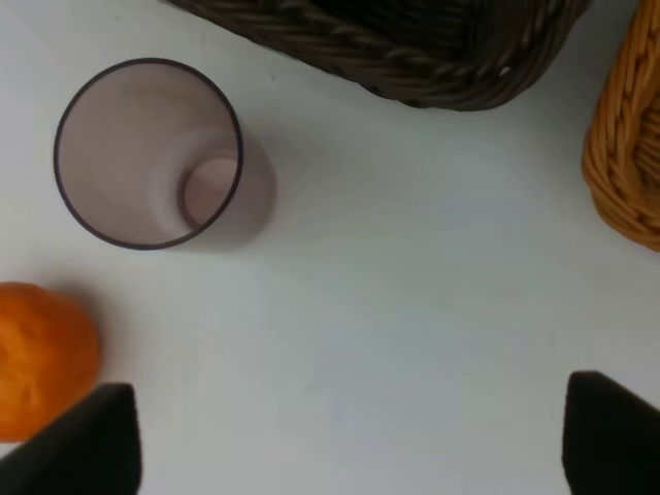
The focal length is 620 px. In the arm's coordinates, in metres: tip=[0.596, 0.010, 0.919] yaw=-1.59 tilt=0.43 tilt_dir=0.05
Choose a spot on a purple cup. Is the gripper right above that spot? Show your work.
Purple cup: at (150, 156)
Spot straight below the gripper: (349, 326)
Offset right in the image ~ -0.089 m
Offset up in the image ~ 0.080 m
Image right, in the arm's axes = (cos(yaw), sin(yaw)) = (cos(-1.59), sin(-1.59)) = (-0.019, -1.000)
Image up, in the arm's axes = (-sin(yaw), cos(yaw)) = (1.000, -0.019)
Move = offset right * image right + offset up * image up = -0.089 * (-0.019, -1.000) + 0.080 * (1.000, -0.019) = (0.082, 0.087) m
New position = tip + move = (0.596, 0.010) + (0.082, 0.087) = (0.678, 0.097) m
Length of the move = sqrt(0.082**2 + 0.087**2) = 0.120 m
Lined up (within 0.02 m)? 0.120 >= 0.02, so no
